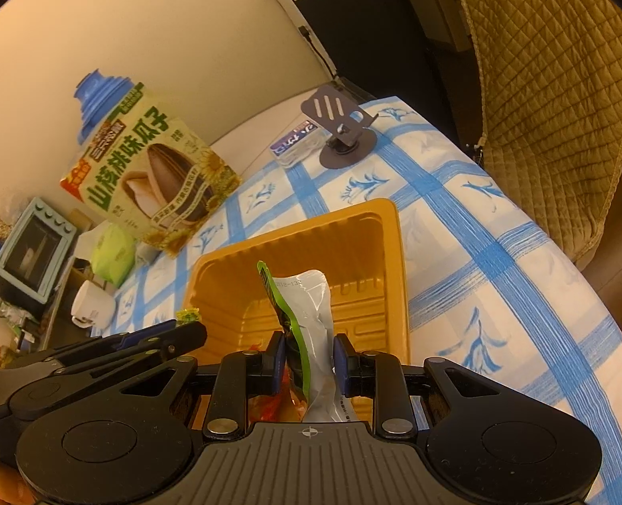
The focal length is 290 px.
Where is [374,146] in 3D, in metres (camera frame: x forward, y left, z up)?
(0.369, -0.084, 0.139)

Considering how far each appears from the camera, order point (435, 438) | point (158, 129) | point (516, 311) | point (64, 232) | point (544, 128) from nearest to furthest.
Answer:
1. point (435, 438)
2. point (516, 311)
3. point (158, 129)
4. point (544, 128)
5. point (64, 232)

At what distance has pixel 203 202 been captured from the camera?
477mm

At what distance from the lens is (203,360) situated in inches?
10.32

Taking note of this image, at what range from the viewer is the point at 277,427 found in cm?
5.5

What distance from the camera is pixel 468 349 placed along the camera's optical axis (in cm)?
18.6

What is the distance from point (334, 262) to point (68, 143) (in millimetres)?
1273

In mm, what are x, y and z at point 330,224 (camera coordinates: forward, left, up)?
(237, -16, 23)

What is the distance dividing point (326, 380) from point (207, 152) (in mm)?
428

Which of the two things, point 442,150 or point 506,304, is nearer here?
point 506,304

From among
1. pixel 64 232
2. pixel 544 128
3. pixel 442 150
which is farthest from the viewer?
pixel 64 232

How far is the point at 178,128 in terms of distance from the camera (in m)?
0.398

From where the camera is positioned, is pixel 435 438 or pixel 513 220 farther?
pixel 513 220

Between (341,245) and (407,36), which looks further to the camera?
(407,36)

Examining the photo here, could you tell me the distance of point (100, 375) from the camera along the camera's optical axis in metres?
0.100

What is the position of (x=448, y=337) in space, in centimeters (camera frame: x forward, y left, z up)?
(20.0, -10.3, -6.2)

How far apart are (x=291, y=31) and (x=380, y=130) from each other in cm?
78.9

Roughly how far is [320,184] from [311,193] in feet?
0.054

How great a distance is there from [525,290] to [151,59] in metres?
1.179

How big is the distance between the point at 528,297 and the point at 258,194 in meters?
0.384

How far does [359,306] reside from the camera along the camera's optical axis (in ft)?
0.839

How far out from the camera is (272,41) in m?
0.858

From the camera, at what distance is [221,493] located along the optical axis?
3.6cm
